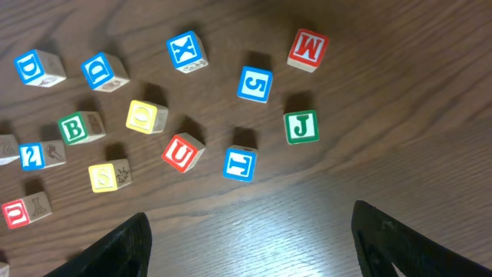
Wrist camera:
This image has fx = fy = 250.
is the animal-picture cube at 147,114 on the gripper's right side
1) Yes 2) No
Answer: 2
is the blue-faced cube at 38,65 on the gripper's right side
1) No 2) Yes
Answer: 1
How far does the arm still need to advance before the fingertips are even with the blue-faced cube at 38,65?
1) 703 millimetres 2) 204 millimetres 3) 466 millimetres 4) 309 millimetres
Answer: 2
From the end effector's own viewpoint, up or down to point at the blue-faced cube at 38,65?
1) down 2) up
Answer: 2
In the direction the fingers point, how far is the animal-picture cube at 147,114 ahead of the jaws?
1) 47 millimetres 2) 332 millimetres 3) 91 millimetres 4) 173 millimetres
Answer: 4
